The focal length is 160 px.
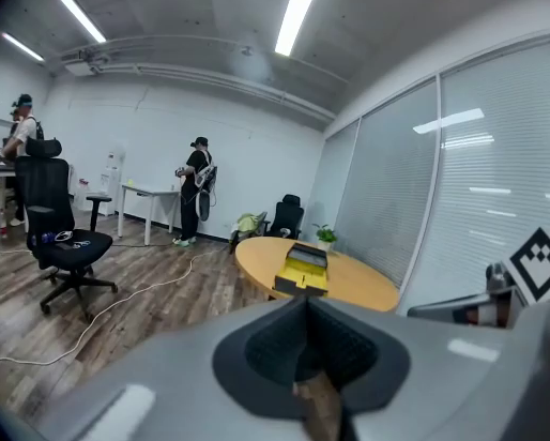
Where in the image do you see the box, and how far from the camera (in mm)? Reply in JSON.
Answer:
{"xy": [305, 265], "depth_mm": 763}

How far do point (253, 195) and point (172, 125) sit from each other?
206.1cm

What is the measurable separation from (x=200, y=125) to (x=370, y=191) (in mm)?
3054

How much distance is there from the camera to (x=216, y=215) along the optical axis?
9.811ft

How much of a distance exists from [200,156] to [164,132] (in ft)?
4.091

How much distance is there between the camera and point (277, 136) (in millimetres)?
2877

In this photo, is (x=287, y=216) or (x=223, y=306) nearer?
(x=223, y=306)

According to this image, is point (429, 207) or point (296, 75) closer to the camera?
point (429, 207)

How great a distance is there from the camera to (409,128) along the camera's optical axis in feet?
3.044

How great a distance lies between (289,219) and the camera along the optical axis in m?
2.932

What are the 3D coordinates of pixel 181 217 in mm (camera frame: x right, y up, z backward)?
(-1462, 36, -2402)

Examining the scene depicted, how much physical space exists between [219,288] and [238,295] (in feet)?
0.703

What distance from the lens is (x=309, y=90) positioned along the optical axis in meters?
2.516

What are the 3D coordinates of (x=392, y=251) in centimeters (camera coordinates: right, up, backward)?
(83.2, -22.9, -96.5)

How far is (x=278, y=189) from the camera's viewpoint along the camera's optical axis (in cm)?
302.2

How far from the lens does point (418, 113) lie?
82.3 centimetres

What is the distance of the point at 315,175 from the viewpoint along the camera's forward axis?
119.94 inches

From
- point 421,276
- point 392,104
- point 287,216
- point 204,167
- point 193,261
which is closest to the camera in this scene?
point 421,276
